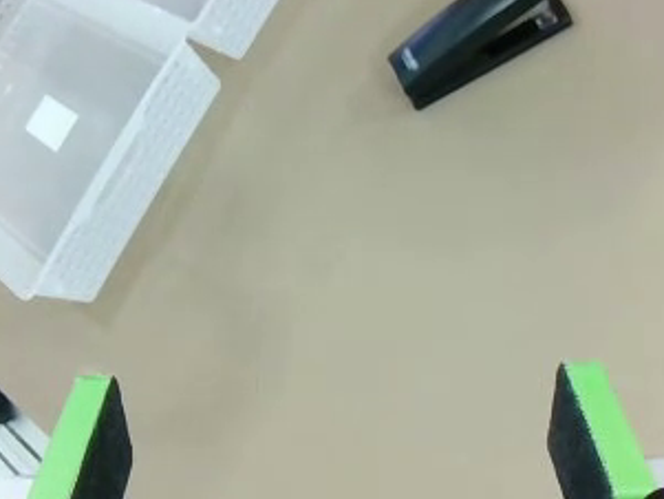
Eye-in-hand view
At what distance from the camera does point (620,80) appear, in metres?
About 0.471 m from the camera.
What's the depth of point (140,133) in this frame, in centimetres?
Looks like 52.4 cm.
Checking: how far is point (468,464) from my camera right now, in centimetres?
45.5 cm.
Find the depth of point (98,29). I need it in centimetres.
It's roughly 64.7 cm from the lens.
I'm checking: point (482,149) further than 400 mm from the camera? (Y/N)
Y
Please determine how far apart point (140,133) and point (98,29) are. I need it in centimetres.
The distance is about 17.9 cm.
